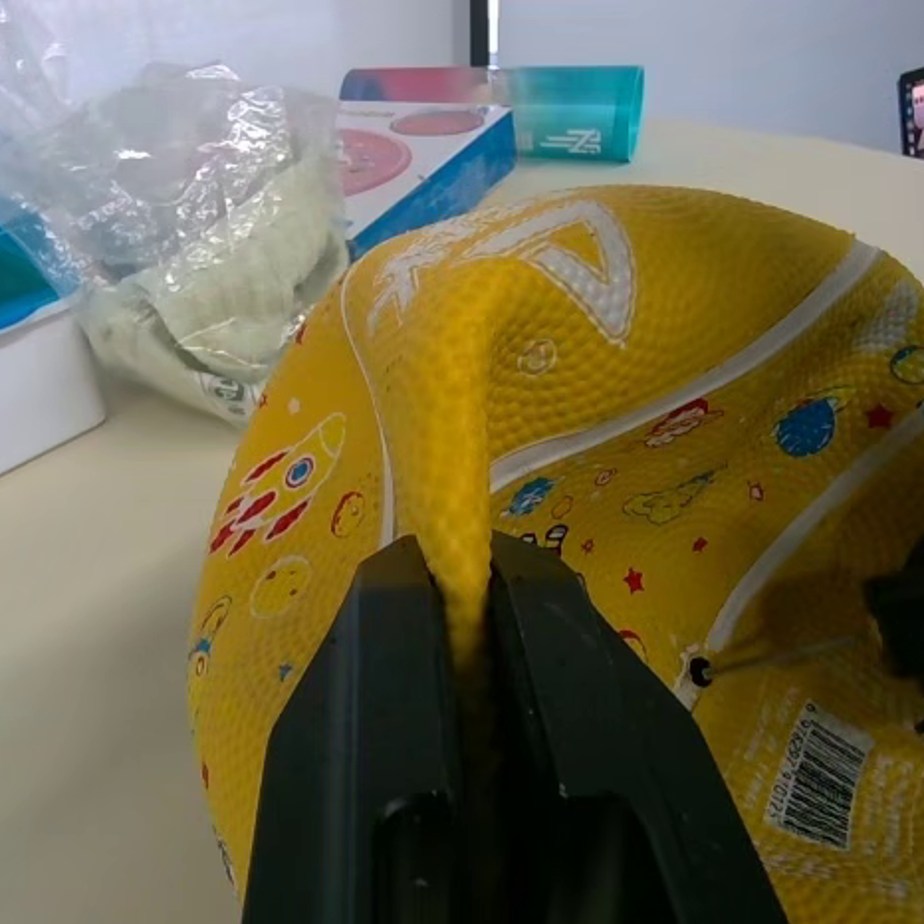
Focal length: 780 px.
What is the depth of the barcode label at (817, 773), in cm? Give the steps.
Actual span ≈ 1.6 cm
Edges: (781, 761), (855, 786)
Span in pixels = √((855 - 781)² + (786 - 761)²) = 78 px
Distance from the camera = focal length · actual span / span in pixels = 780 · 1.6 / 78 = 16.0 cm
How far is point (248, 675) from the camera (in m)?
0.129
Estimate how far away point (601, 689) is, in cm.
6.6
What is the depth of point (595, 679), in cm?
6.7
